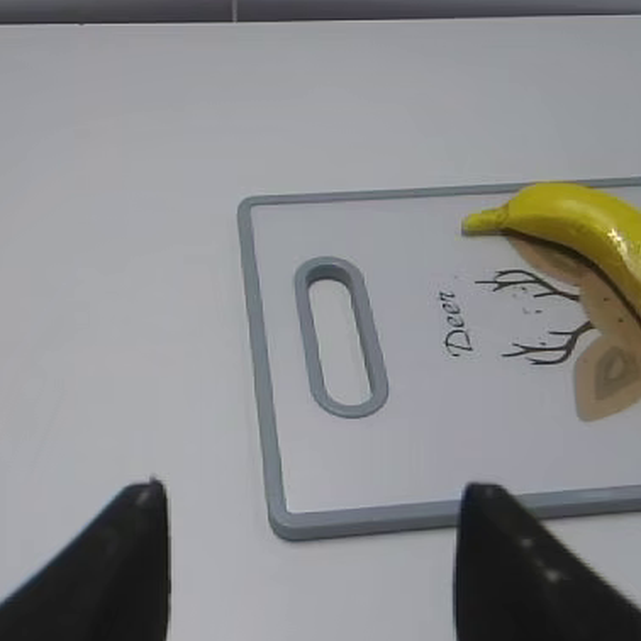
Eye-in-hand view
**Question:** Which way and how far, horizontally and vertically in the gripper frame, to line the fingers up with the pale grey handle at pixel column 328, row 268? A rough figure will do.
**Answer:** Right 1 centimetre, down 7 centimetres.

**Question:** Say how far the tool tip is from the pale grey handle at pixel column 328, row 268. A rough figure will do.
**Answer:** 37 centimetres.

